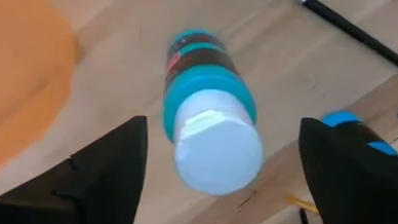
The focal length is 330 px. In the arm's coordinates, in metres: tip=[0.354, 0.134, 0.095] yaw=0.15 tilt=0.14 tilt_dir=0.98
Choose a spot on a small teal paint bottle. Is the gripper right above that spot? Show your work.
Small teal paint bottle: pixel (211, 124)
Where the gripper would land: (225, 138)
Offset right in the image ~ -0.007 m
Offset up in the image ~ 0.010 m
Image right, in the arm's axes = (cos(yaw), sin(yaw)) = (cos(0.15), sin(0.15)) = (0.989, 0.149)
Image up, in the arm's axes = (-sin(yaw), cos(yaw)) = (-0.149, 0.989)
Move = offset right * image right + offset up * image up = -0.007 * (0.989, 0.149) + 0.010 * (-0.149, 0.989) = (-0.008, 0.009) m
Goal = tip + move = (0.354, 0.134) + (-0.008, 0.009) = (0.346, 0.143) m
Length of the move = sqrt((-0.008)**2 + 0.009**2) = 0.012 m
Lined up (within 0.02 m)? 0.012 < 0.02, so yes
